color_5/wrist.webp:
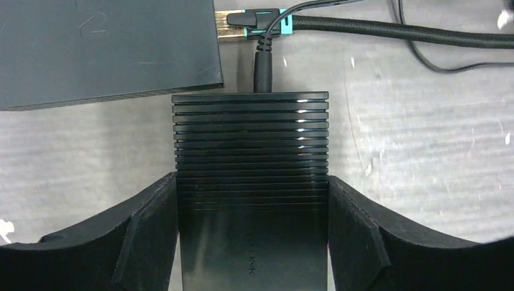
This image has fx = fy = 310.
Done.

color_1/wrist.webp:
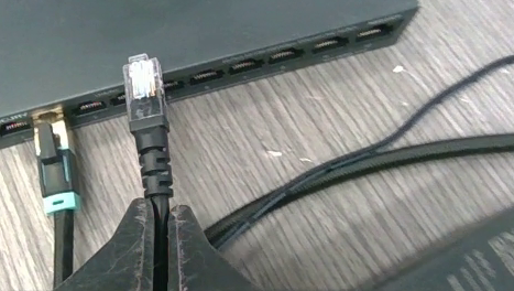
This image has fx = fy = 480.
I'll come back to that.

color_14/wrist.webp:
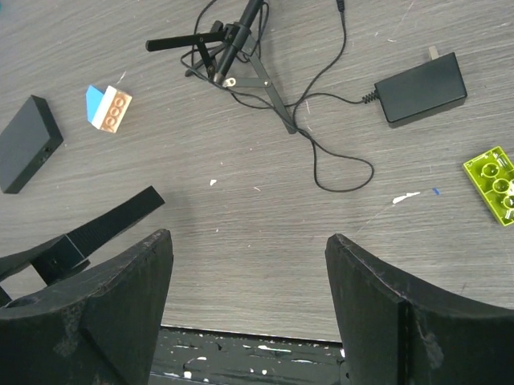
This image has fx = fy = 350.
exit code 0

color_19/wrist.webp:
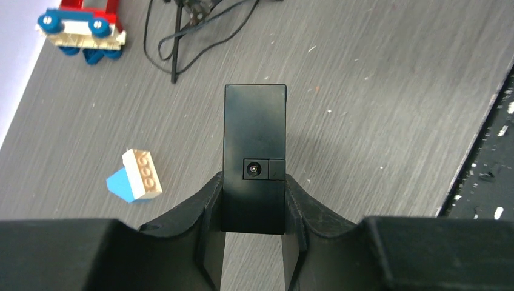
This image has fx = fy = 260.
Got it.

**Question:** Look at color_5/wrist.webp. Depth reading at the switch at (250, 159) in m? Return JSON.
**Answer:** {"answer_m": 0.135}

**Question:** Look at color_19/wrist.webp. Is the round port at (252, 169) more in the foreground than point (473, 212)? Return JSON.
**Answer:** {"answer": true}

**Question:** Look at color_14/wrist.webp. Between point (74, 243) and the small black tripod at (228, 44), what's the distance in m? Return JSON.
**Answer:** {"answer_m": 0.256}

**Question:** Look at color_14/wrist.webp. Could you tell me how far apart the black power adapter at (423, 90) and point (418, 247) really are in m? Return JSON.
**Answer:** {"answer_m": 0.152}

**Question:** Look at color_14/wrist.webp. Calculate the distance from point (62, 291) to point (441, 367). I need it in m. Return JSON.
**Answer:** {"answer_m": 0.082}

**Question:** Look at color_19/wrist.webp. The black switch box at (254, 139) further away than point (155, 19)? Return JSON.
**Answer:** {"answer": false}

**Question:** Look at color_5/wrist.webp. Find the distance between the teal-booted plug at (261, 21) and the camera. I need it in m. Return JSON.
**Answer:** {"answer_m": 0.143}

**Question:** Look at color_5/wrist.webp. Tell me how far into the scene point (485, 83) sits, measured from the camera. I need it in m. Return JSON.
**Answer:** {"answer_m": 0.167}

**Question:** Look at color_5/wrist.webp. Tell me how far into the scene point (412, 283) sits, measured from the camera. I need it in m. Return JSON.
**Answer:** {"answer_m": 0.066}

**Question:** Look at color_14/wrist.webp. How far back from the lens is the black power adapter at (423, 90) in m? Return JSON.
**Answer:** {"answer_m": 0.324}

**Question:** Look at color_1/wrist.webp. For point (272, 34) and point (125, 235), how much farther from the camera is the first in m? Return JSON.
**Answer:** {"answer_m": 0.056}

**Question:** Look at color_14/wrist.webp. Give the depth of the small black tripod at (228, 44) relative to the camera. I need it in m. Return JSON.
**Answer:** {"answer_m": 0.378}

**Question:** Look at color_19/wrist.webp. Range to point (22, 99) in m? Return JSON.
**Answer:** {"answer_m": 0.515}

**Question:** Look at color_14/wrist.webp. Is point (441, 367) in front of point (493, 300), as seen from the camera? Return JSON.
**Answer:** {"answer": true}

